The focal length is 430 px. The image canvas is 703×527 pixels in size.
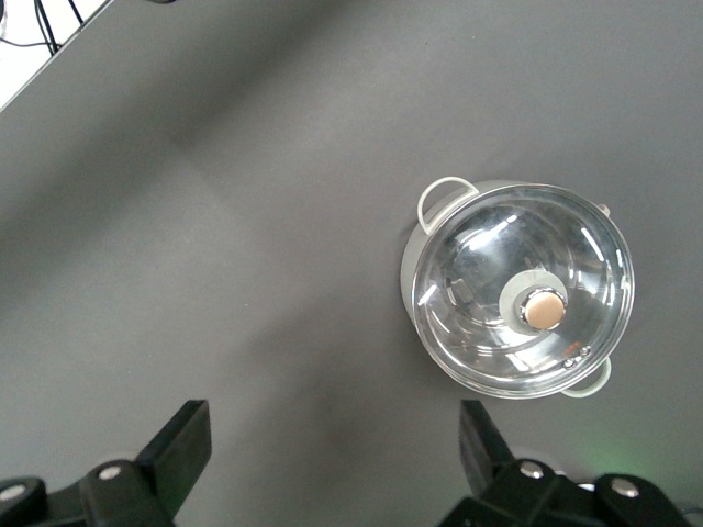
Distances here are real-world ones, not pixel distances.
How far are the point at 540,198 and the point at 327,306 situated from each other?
0.31 metres

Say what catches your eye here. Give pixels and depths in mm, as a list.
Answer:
- pot [516,291]: 427 mm

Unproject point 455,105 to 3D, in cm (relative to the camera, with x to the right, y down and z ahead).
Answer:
(13.2, -20.8, 55.4)

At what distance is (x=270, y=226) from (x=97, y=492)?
0.49 m

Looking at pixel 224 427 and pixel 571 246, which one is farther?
pixel 224 427

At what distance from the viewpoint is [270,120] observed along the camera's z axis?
0.56 m

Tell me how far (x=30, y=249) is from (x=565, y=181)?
74.3 cm

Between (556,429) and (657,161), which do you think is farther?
(556,429)

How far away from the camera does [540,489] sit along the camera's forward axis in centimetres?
9.8

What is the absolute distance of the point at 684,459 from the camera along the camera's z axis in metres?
0.64

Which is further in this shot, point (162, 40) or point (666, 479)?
point (666, 479)

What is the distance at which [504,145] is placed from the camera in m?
0.56

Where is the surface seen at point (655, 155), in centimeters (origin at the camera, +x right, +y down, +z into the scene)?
(40.2, -14.7, 56.2)

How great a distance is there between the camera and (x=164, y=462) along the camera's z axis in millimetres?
118

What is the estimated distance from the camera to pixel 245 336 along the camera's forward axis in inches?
23.87

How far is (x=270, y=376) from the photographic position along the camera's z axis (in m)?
0.62

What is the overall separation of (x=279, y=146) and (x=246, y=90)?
8.3 cm

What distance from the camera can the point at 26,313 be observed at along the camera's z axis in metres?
0.60
